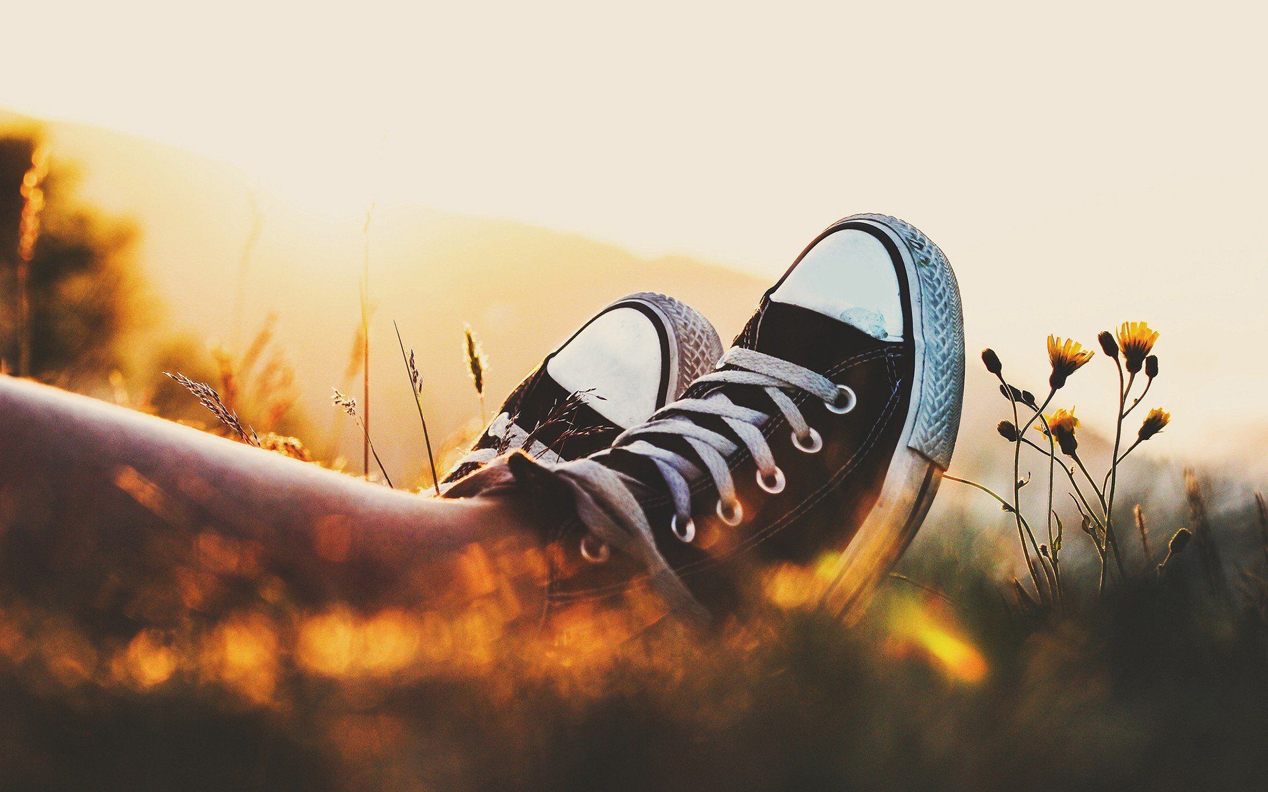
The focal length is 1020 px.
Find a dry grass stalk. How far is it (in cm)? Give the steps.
Pixel: (365, 344)
Edge pixels: (368, 478), (370, 204)
Span in the image = sqrt((370 - 368)**2 + (478 - 204)**2) = 274 px
Real span ~ 13.3 cm
Depth = focal length * real span / span in the image = 1020 * 13.3 / 274 = 49.5 cm
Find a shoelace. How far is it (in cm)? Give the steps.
Pixel: (679, 472)
Edge pixels: (582, 548), (815, 373)
Span in the image = sqrt((815 - 582)**2 + (548 - 373)**2) = 291 px
Real span ~ 12.4 cm
Depth = focal length * real span / span in the image = 1020 * 12.4 / 291 = 43.5 cm
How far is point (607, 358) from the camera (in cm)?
61.7
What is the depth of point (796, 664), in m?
0.271
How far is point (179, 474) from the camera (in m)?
0.316
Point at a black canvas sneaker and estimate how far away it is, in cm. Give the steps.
Pixel: (781, 439)
Edge pixels: (553, 606), (956, 290)
Span in the image = sqrt((956 - 553)**2 + (606 - 290)**2) = 512 px
Real span ~ 23.2 cm
Depth = focal length * real span / span in the image = 1020 * 23.2 / 512 = 46.2 cm
